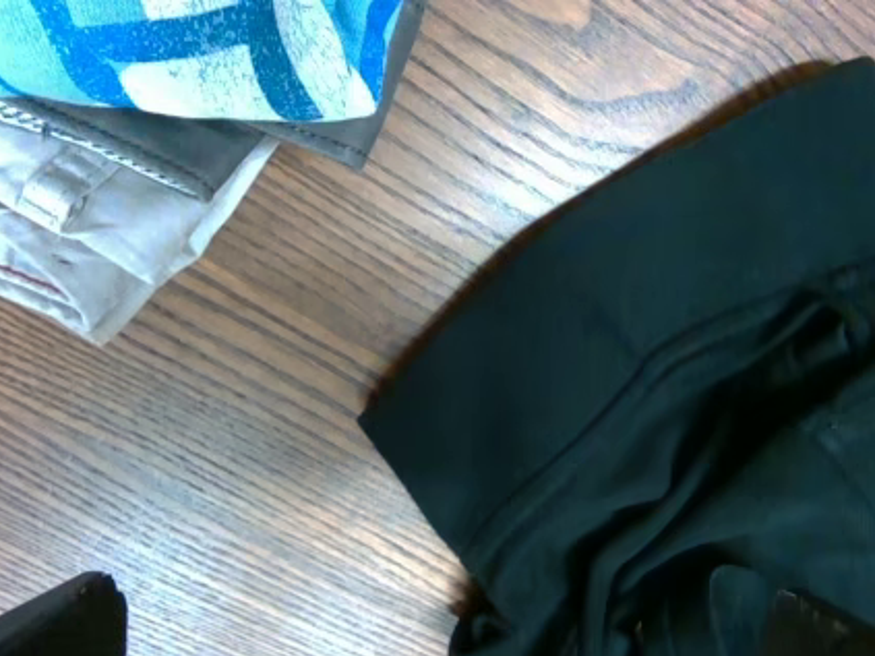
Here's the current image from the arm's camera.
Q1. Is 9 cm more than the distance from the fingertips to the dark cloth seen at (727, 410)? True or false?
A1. False

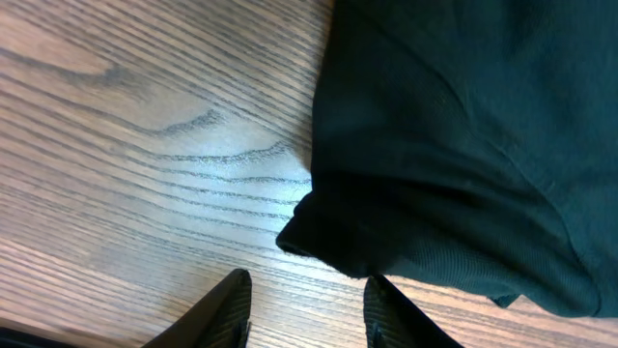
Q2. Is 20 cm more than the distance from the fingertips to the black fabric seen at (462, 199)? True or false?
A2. True

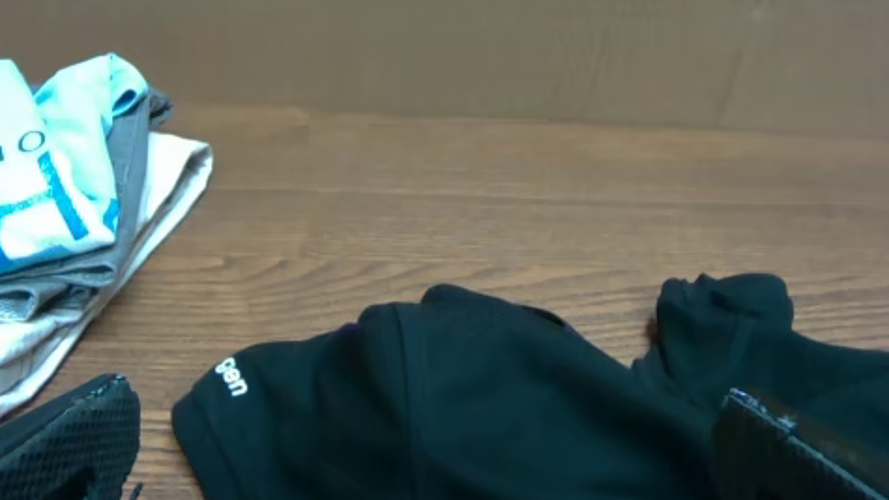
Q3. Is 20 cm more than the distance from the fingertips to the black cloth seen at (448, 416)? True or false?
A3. True

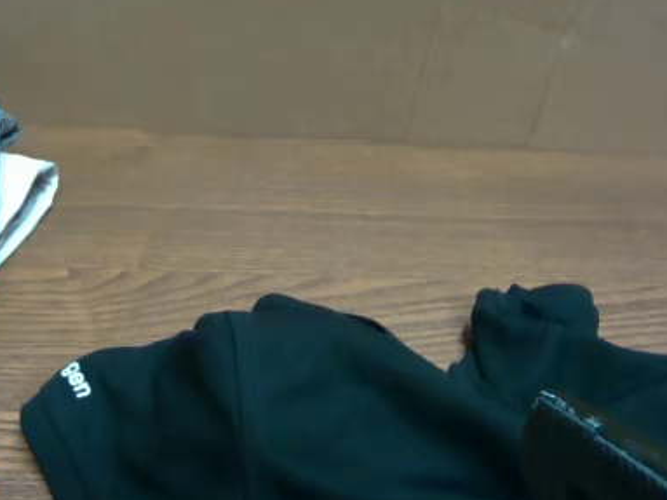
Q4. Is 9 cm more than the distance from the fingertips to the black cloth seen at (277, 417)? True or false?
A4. False

